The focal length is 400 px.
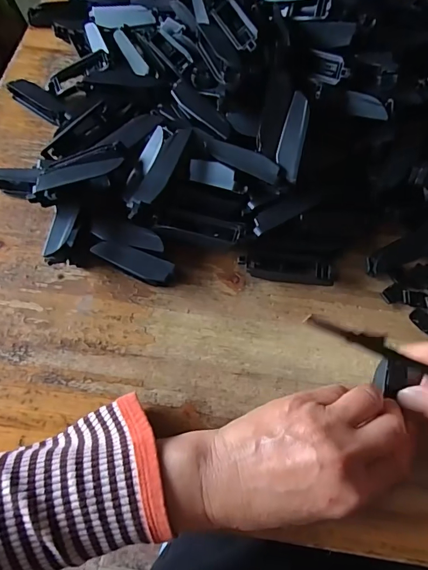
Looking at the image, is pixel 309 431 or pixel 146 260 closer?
pixel 309 431

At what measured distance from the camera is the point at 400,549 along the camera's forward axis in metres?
0.25

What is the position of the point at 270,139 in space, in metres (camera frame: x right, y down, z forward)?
(0.043, -0.110, 0.300)

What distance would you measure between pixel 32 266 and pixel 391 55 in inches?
12.94

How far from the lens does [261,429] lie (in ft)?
0.73

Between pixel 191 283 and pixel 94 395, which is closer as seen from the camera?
pixel 94 395

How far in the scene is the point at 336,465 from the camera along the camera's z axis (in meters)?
0.20

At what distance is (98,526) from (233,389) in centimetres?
11.8

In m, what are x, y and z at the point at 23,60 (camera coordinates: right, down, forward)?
(-0.196, -0.233, 0.413)

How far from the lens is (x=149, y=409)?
0.28m

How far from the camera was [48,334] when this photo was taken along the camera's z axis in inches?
11.76

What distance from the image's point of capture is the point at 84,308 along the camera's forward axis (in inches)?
12.11

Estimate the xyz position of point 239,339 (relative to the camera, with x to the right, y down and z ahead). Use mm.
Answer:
(19, 41, 302)

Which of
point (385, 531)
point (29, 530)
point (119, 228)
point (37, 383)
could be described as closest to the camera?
point (29, 530)

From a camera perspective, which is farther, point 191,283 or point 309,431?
point 191,283

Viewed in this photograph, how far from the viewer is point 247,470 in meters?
0.21

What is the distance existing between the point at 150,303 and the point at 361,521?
8.04 inches

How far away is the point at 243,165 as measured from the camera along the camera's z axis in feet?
0.99

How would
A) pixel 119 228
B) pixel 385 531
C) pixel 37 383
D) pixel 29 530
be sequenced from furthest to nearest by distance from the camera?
pixel 119 228, pixel 37 383, pixel 385 531, pixel 29 530

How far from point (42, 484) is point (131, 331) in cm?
11.6

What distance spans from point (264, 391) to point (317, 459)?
0.285ft

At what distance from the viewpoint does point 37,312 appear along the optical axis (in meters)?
0.31

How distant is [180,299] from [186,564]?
0.822 feet
